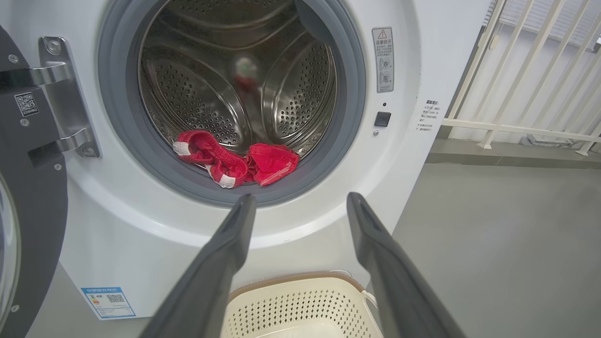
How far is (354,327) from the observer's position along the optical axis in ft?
1.57

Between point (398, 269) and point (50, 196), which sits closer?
point (398, 269)

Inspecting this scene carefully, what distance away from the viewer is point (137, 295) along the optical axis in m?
0.43

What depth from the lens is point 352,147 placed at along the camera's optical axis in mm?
375

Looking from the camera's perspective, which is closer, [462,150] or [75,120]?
[75,120]

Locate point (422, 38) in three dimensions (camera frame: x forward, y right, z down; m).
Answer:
(0.284, 0.154, -0.165)

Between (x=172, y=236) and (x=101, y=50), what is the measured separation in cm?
27.2

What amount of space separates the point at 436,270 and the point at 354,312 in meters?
0.37

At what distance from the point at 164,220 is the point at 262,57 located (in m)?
0.43

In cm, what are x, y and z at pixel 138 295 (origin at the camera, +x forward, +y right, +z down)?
(42.9, -30.2, 23.7)

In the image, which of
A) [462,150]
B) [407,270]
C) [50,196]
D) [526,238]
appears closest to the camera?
[407,270]

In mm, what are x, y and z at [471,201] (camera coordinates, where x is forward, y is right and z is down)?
(1034, 768, 146)

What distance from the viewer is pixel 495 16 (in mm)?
1090

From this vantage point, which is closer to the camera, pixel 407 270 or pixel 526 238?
pixel 407 270

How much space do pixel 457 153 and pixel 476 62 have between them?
50.6 centimetres

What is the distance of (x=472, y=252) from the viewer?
2.554 feet

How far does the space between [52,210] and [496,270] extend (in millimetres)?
1049

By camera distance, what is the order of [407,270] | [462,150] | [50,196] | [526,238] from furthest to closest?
[462,150], [526,238], [50,196], [407,270]

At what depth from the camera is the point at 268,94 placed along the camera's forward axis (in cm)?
63.2

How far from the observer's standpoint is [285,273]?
0.48m

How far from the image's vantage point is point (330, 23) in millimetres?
269

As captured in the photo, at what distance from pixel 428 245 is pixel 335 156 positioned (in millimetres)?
623

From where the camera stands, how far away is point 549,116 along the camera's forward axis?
149.6cm
